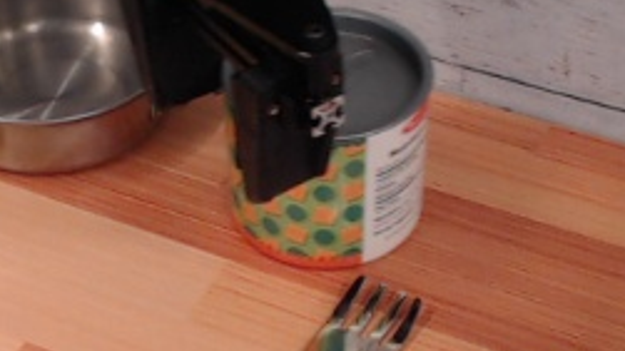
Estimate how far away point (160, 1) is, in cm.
44.9
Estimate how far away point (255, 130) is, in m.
0.412
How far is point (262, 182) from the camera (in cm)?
42.9
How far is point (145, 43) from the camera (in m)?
0.456
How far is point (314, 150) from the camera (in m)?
0.439
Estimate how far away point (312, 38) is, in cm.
38.8
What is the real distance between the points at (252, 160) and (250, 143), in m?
0.007
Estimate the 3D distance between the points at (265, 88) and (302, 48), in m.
0.018
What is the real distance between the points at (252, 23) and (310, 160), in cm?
5.7
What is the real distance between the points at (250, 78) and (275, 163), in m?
0.029
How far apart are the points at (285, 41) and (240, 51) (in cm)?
3.3
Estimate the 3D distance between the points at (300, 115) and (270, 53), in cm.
1.8
